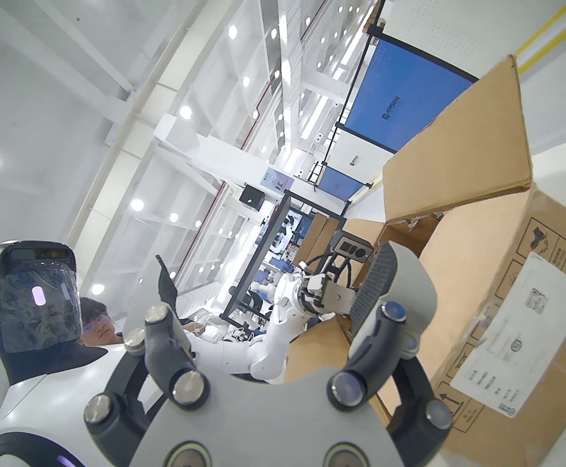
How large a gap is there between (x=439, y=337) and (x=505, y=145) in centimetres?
18.6

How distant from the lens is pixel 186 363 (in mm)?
65

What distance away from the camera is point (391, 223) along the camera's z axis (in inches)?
17.74

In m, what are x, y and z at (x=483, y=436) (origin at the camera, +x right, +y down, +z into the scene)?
(0.171, 0.173, 0.159)

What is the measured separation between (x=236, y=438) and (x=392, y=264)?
7.7cm

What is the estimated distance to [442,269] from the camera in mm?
238

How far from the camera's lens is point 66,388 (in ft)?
0.995

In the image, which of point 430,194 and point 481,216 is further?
point 430,194

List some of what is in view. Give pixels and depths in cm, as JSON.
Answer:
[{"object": "box", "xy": [486, 273], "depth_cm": 17.6}]

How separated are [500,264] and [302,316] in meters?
0.345

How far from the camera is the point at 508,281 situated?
164mm

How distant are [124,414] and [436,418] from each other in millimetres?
95

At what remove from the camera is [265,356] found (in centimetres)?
50.1

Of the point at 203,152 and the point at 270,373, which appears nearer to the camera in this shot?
the point at 270,373

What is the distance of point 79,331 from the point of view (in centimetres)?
41.4

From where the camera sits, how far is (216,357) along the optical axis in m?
0.537

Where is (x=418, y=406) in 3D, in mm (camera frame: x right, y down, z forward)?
(44, 56, 66)

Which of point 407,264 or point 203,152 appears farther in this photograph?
point 203,152
